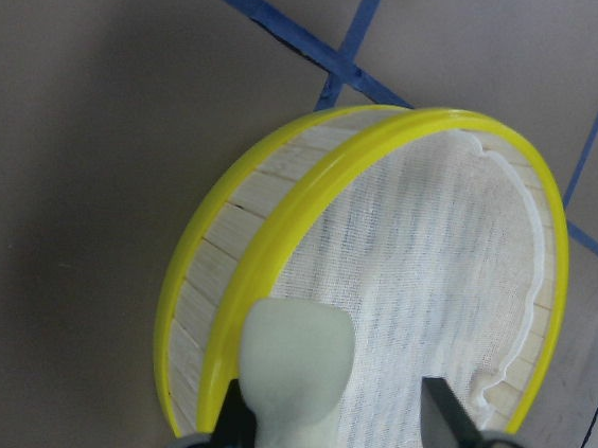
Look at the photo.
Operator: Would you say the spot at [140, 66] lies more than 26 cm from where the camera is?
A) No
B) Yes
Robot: A
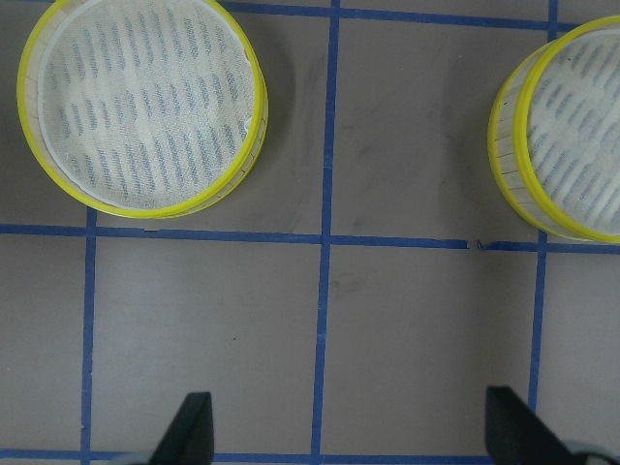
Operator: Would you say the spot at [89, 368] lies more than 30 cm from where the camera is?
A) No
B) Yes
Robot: B
